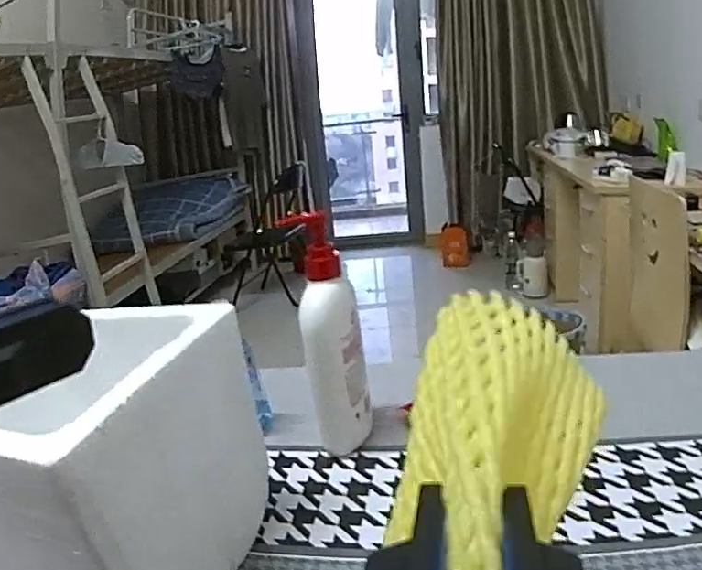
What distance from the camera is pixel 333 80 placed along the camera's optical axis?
12.872 ft

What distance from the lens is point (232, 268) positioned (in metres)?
3.78

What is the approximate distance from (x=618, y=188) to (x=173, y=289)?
8.321ft

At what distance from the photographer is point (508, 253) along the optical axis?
318.9 centimetres

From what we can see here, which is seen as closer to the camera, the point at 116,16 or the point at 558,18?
the point at 558,18

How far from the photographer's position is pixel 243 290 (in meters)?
3.53

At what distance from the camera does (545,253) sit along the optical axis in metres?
2.86

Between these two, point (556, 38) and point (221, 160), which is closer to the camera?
point (556, 38)

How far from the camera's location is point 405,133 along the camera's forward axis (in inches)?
154.05

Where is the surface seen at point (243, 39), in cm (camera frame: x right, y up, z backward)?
(-83.1, 175.2, -372.2)

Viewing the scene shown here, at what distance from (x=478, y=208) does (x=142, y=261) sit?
2.24 m

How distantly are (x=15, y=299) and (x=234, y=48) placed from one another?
98.52 inches

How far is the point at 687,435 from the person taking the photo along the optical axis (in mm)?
399

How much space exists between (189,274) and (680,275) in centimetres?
293.9

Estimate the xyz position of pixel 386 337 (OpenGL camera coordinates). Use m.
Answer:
(0.164, -0.239, -2.575)

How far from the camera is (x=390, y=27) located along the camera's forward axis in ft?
12.31

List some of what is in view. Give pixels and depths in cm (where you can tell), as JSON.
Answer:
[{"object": "foam box", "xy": [104, 449], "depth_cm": 23.4}, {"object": "white spray bottle", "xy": [333, 367], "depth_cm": 43.4}, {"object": "yellow foam net", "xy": [499, 394]}]

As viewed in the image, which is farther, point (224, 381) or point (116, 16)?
point (116, 16)
